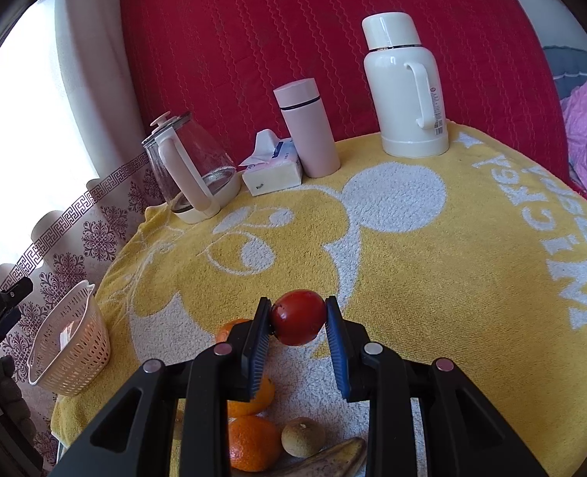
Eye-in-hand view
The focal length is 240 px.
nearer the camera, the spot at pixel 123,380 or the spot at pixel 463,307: The spot at pixel 463,307.
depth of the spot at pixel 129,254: 401 millimeters.
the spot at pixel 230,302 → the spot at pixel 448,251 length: 214 millimeters.
